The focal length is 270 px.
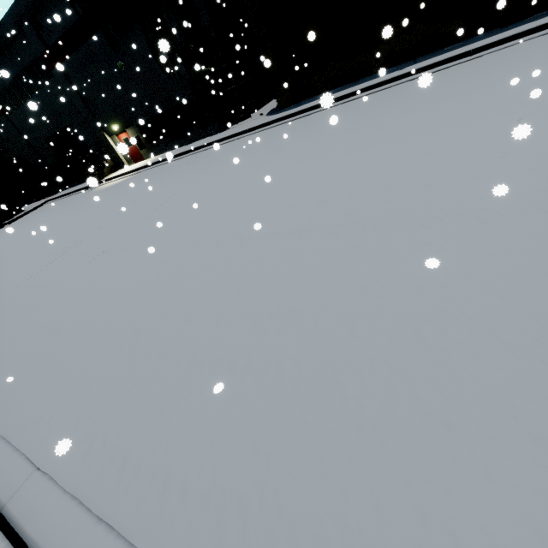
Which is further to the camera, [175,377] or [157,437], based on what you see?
[175,377]

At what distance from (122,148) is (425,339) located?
513 cm

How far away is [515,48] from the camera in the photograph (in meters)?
8.90

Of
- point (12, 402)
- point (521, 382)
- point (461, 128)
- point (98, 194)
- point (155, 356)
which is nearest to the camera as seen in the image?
point (521, 382)

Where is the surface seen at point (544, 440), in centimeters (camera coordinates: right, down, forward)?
(176, 109, 179)

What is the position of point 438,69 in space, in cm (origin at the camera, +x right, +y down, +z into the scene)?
(619, -767, 1029)

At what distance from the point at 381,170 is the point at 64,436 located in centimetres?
671

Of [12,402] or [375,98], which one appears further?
[375,98]

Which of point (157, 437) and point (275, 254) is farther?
point (275, 254)

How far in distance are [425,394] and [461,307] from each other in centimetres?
101

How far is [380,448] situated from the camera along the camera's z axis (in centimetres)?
207

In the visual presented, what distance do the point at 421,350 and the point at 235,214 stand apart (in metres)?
5.34

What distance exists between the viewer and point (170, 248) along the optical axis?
6645 mm

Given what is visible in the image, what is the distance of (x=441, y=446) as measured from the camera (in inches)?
76.8

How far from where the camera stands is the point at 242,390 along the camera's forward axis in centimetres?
290

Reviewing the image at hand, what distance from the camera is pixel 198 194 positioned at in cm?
947

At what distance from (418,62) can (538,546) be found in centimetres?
1524

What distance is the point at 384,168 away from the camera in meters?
5.71

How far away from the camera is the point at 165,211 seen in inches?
371

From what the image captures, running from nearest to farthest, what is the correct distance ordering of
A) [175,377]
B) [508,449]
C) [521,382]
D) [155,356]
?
[508,449]
[521,382]
[175,377]
[155,356]

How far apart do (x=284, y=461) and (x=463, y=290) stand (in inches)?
94.1

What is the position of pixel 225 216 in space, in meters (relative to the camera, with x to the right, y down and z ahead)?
(-1.23, -1.47, 6.97)

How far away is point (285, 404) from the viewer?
103 inches
